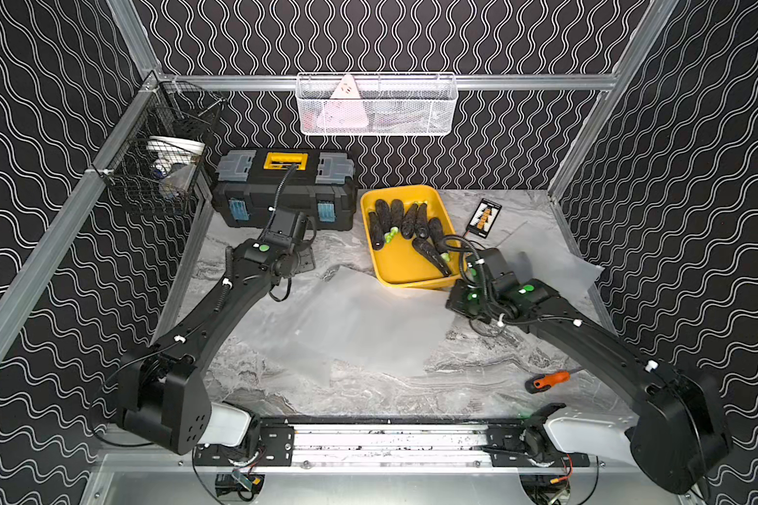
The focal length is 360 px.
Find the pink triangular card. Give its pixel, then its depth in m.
(345, 109), 0.880 m
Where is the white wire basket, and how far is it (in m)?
(344, 103), 0.937 m
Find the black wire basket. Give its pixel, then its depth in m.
(155, 171), 0.861 m
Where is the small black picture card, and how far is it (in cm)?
(483, 219), 113.2 cm
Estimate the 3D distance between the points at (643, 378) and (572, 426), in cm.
20.7
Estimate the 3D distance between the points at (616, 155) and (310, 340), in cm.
93.4
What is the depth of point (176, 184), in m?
0.824
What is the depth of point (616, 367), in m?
0.465
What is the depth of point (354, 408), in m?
0.811
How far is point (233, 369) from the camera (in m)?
0.865
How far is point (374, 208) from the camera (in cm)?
115.2
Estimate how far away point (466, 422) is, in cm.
80.5
